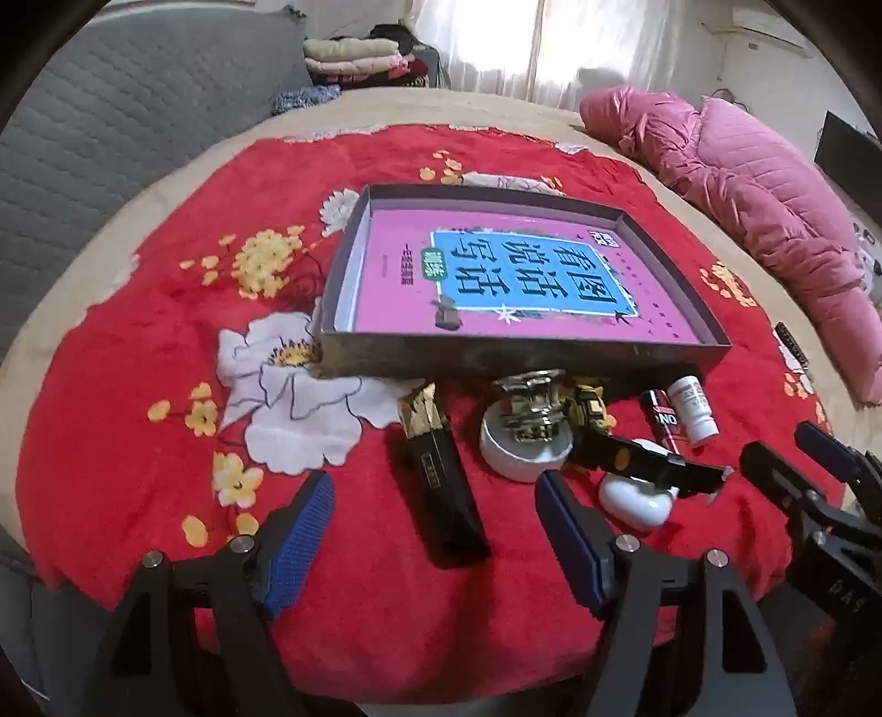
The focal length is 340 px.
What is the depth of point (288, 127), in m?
0.676
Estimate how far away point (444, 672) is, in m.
0.108
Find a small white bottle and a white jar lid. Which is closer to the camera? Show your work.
Small white bottle: pixel (687, 396), depth ≈ 18.4 cm
White jar lid: pixel (519, 461), depth ≈ 15.7 cm
Comparison: 15.7 < 18.4
Closer: white jar lid
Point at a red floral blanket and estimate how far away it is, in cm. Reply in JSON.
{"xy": [182, 417], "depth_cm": 17.1}
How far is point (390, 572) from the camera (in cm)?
13.5
